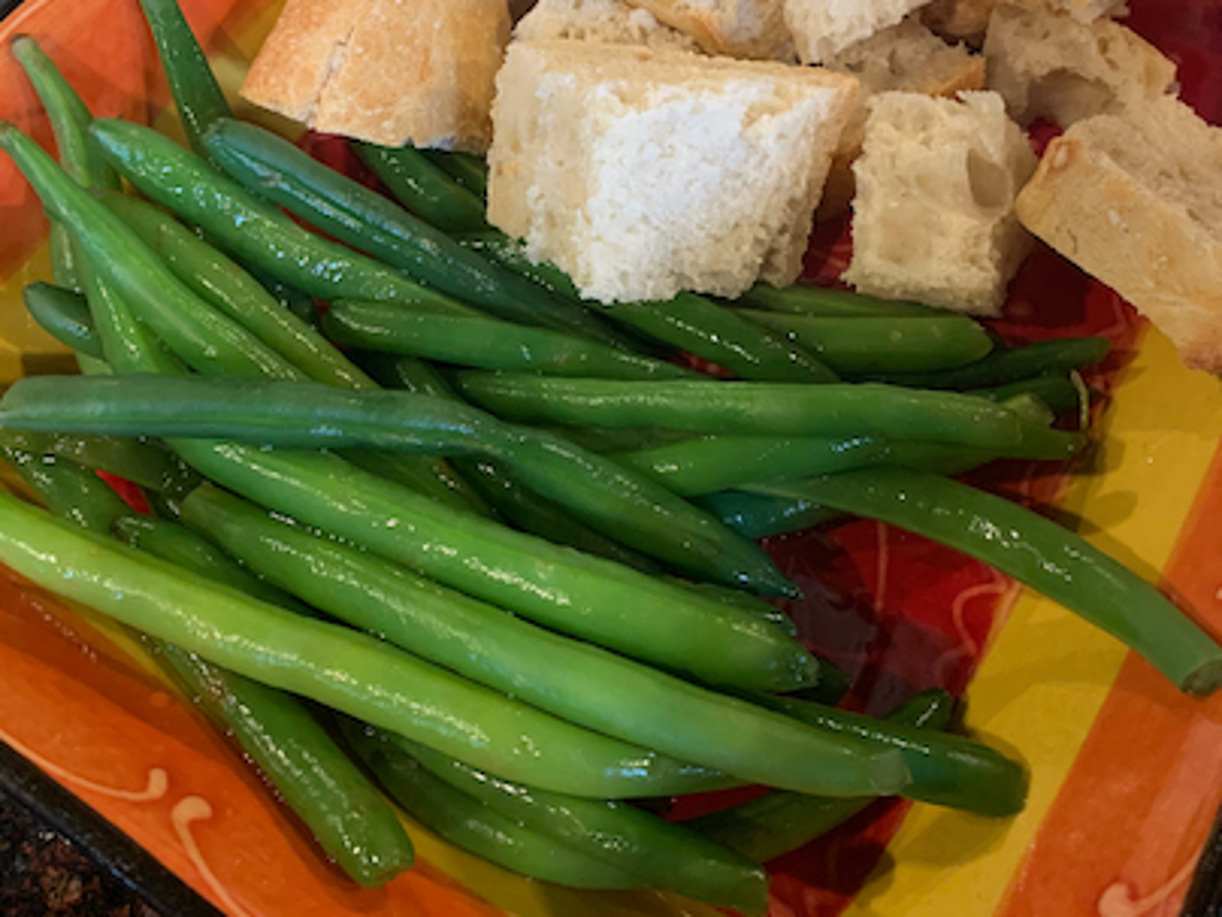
<question>closer one? the torn bread piece at (660, 164) / the green bean at (524, 652)</question>
<answer>Closer: the green bean</answer>
<question>the spot at (74, 809) or the spot at (1190, 43) nearer to camera</question>
<answer>The spot at (74, 809), by the look of it.</answer>
<question>What's the camera's distance to the spot at (576, 697)?</question>
<answer>I'd say 0.198m.</answer>
<question>Under 0.51m from the camera, the spot at (316, 349)? Yes or no?</question>
<answer>Yes.</answer>
<question>Between the green bean at (524, 652) and the torn bread piece at (660, 164), how far is it?</question>
<answer>It's about 0.069m.</answer>
<question>How much distance lies between the spot at (576, 697) and the spot at (316, 349), point to point?</question>
<answer>Close to 0.062m.</answer>
<question>How long would a straight line from the spot at (1190, 43) to the spot at (74, 809) be?</question>
<answer>Roughly 0.200m in a straight line.</answer>
